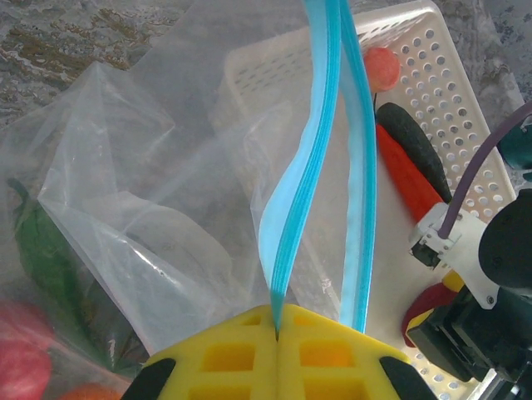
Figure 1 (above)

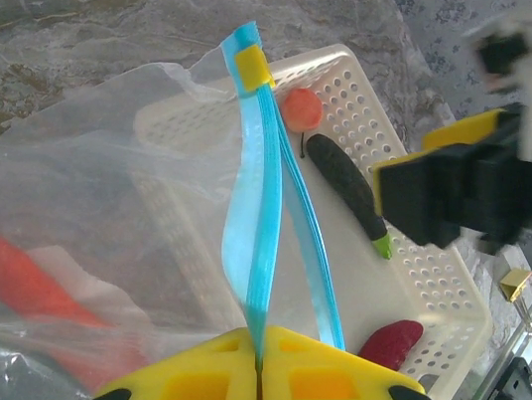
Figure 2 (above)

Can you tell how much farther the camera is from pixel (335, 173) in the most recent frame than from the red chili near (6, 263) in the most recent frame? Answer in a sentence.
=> Pixel (335, 173) in the most recent frame sits 157 mm further back.
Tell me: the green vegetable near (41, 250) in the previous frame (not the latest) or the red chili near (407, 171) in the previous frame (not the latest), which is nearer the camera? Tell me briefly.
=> Going with the green vegetable.
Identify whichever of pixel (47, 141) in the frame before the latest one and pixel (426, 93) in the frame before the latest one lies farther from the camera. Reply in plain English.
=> Pixel (426, 93) in the frame before the latest one, by depth.
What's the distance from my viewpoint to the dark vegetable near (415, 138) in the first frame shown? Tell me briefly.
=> Roughly 360 mm.
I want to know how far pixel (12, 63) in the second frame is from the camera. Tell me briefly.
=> Looks like 305 mm.
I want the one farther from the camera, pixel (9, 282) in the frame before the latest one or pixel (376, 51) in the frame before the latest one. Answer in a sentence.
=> Pixel (376, 51) in the frame before the latest one is farther.
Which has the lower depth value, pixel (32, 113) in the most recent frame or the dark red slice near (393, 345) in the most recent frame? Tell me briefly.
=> Going with pixel (32, 113) in the most recent frame.
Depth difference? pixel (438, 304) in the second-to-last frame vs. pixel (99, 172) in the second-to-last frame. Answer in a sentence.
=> That's about 95 mm.
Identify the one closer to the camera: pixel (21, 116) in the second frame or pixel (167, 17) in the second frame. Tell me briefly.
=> Should be pixel (21, 116) in the second frame.
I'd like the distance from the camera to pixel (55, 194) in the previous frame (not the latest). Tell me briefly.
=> Maybe 235 mm.
